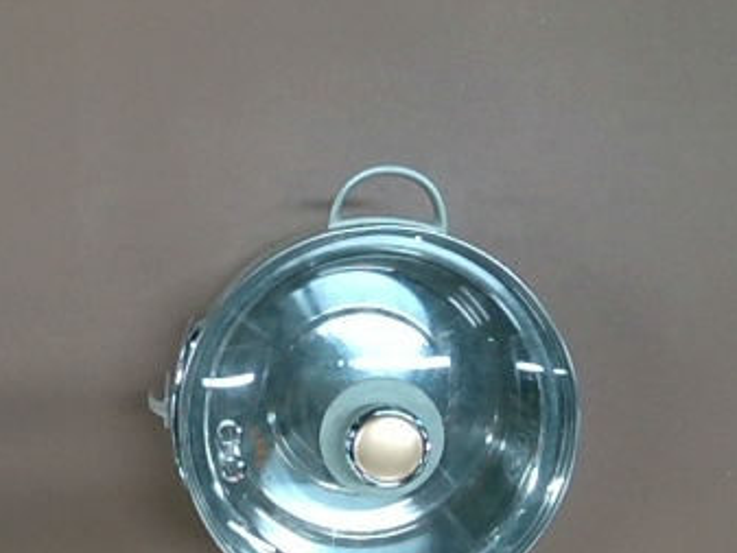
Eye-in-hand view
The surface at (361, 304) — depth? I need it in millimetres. 596 millimeters
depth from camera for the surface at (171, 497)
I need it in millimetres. 618 millimeters
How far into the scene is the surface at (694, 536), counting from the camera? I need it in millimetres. 660 millimeters
